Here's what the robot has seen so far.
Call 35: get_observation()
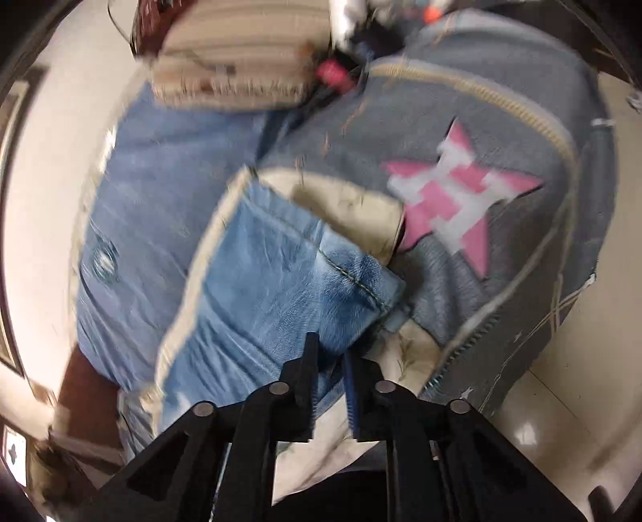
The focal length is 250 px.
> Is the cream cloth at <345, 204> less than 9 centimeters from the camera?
No.
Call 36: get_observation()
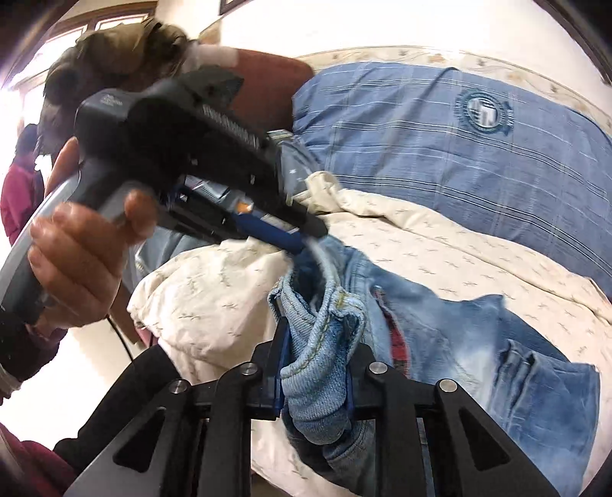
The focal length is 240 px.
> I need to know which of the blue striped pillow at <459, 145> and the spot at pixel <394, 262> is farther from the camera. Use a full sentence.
For the blue striped pillow at <459, 145> versus the spot at pixel <394, 262>, the deeper object is the blue striped pillow at <459, 145>.
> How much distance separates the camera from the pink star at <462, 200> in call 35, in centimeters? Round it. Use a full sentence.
The pink star at <462, 200> in call 35 is at a depth of 12 centimeters.
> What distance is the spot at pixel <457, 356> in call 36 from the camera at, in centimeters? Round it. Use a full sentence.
The spot at pixel <457, 356> in call 36 has a depth from the camera of 17 centimeters.
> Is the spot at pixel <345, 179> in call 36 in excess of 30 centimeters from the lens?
Yes.
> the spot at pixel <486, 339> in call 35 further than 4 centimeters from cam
Yes.
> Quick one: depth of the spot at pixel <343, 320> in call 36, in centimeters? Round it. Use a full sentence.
Seen from the camera, the spot at pixel <343, 320> in call 36 lies at a depth of 10 centimeters.
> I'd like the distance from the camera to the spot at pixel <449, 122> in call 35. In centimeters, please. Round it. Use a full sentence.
Along the camera's viewing axis, the spot at pixel <449, 122> in call 35 is 13 centimeters out.
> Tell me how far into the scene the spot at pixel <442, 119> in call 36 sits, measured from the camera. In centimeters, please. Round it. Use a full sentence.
The z-distance from the camera to the spot at pixel <442, 119> in call 36 is 42 centimeters.
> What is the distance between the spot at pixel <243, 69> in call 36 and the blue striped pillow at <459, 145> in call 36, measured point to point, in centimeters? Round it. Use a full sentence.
As the crow flies, the spot at pixel <243, 69> in call 36 to the blue striped pillow at <459, 145> in call 36 is 65 centimeters.
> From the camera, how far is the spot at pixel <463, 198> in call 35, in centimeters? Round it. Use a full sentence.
The spot at pixel <463, 198> in call 35 sits 12 centimeters from the camera.
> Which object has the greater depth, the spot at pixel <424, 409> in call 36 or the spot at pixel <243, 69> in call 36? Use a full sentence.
As for the spot at pixel <424, 409> in call 36 and the spot at pixel <243, 69> in call 36, the farther away is the spot at pixel <243, 69> in call 36.
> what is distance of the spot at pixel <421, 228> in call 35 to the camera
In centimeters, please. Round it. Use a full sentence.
The spot at pixel <421, 228> in call 35 lies at roughly 13 centimeters from the camera.
